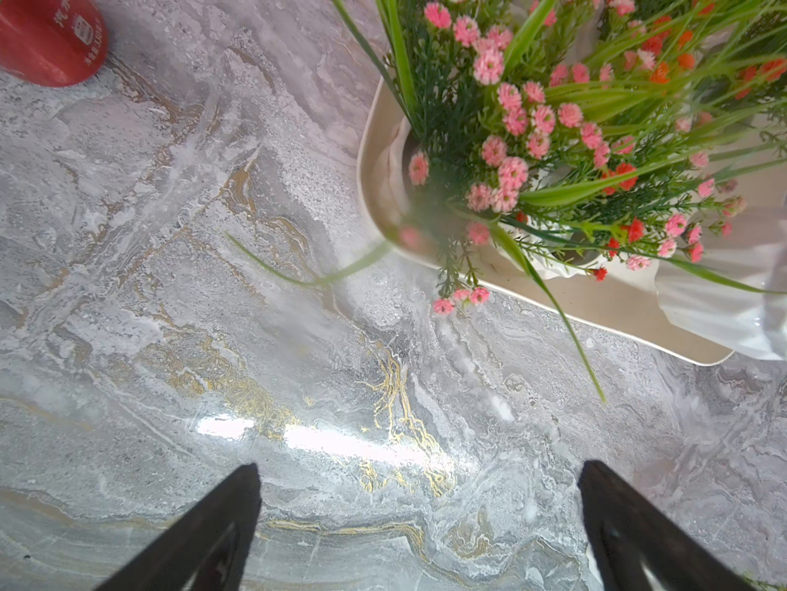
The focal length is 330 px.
the red can horizontal offset from tool tip	Left 0.20 m.
the red can forward distance from tips along the gripper's axis	0.15 m.
